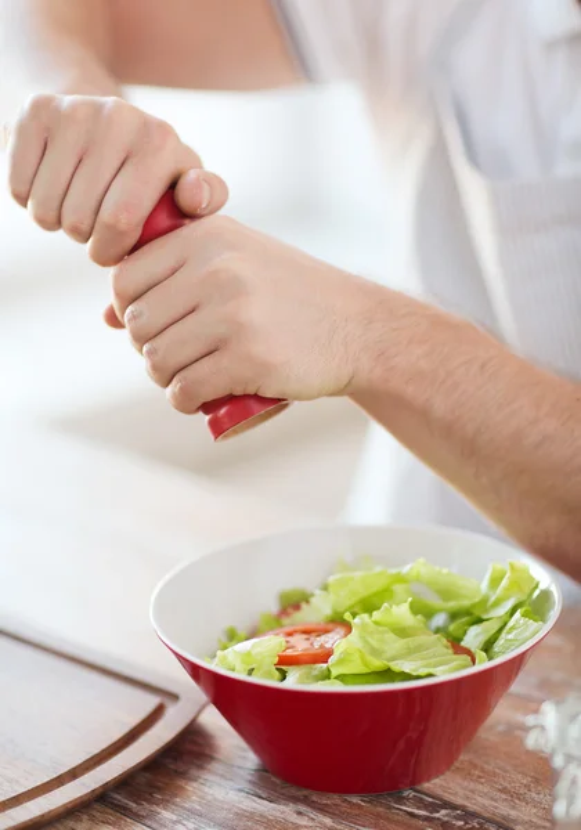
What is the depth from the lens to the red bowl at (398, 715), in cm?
105.2
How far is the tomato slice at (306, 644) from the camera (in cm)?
108.8
